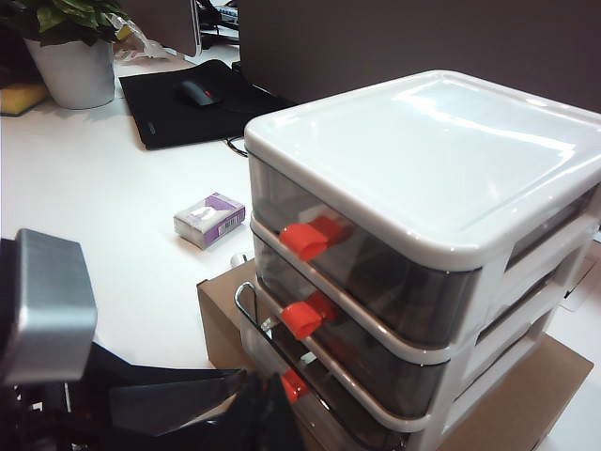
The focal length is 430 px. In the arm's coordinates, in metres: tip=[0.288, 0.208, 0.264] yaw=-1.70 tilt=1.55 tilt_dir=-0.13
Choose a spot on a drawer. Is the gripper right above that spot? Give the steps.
Drawer: at (423, 160)
Going straight down, the gripper lands: below the picture
Gap right in the picture ≈ 0.058 m
Gap up in the picture ≈ 0.115 m
Picture right, in the arm's axes = (cos(yaw), sin(yaw)) = (cos(-1.70), sin(-1.70)) = (-0.129, -0.992)
Picture up, in the arm's axes = (-sin(yaw), cos(yaw)) = (0.992, -0.129)
Move = gap right × picture right + gap up × picture up = 0.058 × (-0.129, -0.992) + 0.115 × (0.992, -0.129) = (0.107, -0.072) m
Goal = tip + move = (0.288, 0.208) + (0.107, -0.072) = (0.395, 0.136) m
Length of the move = √(0.107² + (-0.072)²) = 0.129 m
Lined up (within 0.02 m)? 0.129 ≥ 0.02, so no
